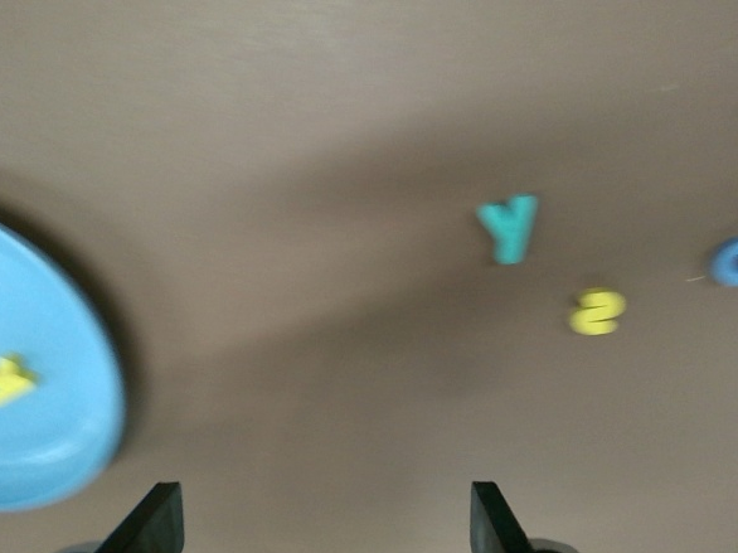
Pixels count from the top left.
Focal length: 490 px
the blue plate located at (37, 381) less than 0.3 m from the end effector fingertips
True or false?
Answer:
True
